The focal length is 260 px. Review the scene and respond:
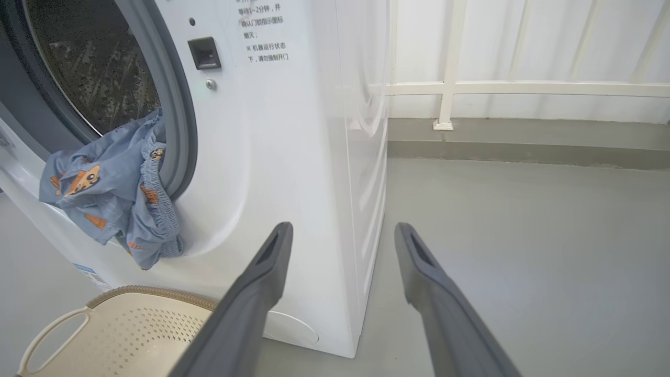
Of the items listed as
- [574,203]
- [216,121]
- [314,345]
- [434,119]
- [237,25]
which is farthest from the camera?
[434,119]

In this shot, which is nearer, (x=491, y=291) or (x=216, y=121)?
(x=216, y=121)

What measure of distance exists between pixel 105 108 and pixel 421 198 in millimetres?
675

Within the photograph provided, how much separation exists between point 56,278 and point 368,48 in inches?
33.98

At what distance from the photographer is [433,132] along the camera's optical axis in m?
0.820

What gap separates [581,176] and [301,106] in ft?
2.823

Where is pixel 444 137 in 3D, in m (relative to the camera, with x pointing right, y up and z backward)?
(0.344, 0.158, -0.796)

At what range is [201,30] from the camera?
173 millimetres

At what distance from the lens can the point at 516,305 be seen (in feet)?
1.348

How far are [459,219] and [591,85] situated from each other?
56.6 cm

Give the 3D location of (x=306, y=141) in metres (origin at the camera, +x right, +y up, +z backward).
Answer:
(-0.020, 0.034, -0.184)

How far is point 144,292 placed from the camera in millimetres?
382

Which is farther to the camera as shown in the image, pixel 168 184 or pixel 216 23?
pixel 168 184

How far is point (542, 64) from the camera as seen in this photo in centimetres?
69.5

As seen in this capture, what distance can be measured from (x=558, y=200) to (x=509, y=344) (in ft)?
1.414

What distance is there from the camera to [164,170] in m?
0.260

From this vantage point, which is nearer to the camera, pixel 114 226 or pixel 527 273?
pixel 114 226

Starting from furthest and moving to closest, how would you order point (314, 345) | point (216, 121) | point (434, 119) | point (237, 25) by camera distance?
point (434, 119)
point (314, 345)
point (216, 121)
point (237, 25)

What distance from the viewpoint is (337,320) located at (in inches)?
12.30

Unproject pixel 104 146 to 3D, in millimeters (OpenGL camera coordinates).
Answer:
(-275, 50, -297)

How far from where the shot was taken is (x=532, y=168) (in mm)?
727

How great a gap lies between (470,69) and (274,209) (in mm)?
775

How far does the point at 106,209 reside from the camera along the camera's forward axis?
0.816ft
